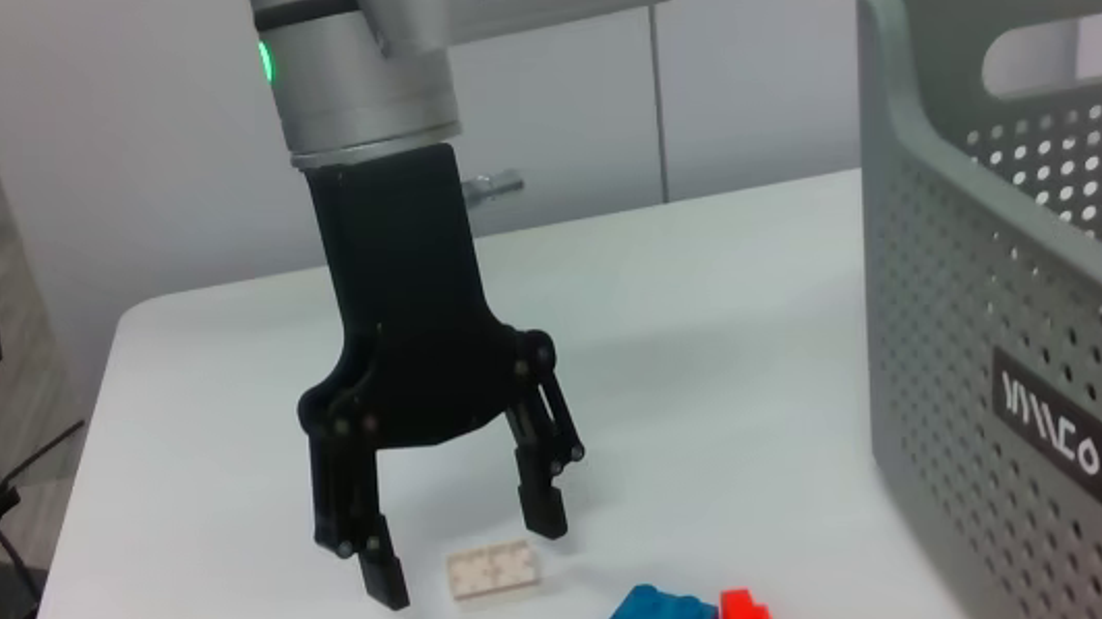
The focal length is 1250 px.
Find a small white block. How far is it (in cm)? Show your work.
Position in the image: (489, 570)
Edges: (450, 579), (535, 560)
Span in the image = sqrt((535 - 450)^2 + (579 - 560)^2) = 87 px
Real span ≈ 3.2 cm
Distance = focal length * real span / span in the image = 1250 * 3.2 / 87 = 46.0 cm
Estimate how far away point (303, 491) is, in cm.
53.7
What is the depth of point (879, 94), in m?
0.391
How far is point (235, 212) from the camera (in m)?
0.771
